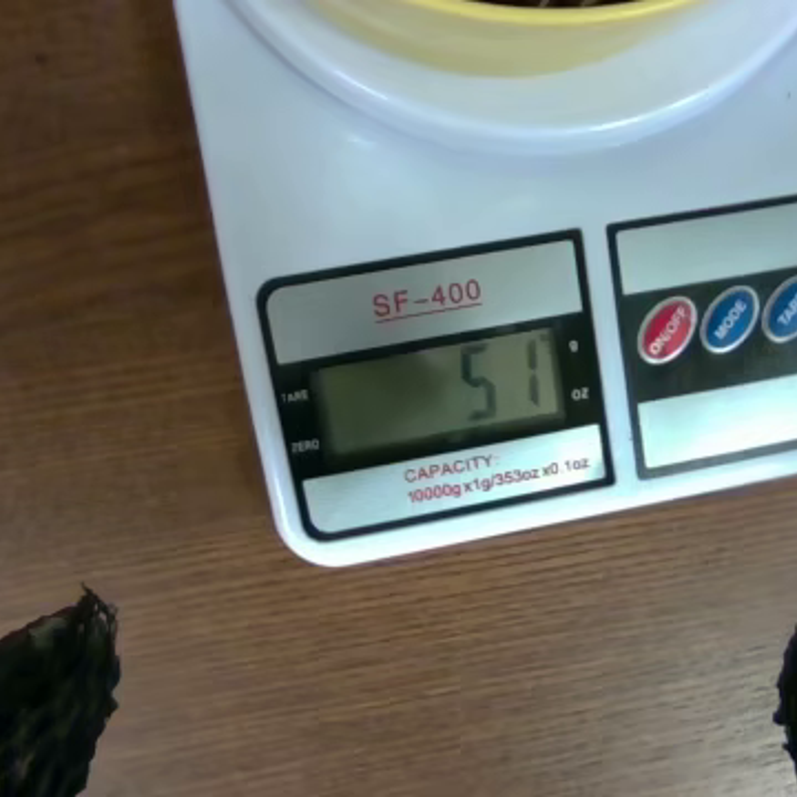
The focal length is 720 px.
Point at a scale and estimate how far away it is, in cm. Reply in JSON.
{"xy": [576, 266], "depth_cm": 15.2}
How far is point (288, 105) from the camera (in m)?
0.143
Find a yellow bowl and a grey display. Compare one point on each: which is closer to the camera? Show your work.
Yellow bowl: at (472, 36), depth ~ 12.8 cm
Grey display: at (457, 388), depth ~ 15.3 cm
Compare the depths: 12.8 < 15.3
Closer to the camera: yellow bowl
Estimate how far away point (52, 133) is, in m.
0.162
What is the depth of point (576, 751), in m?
0.175
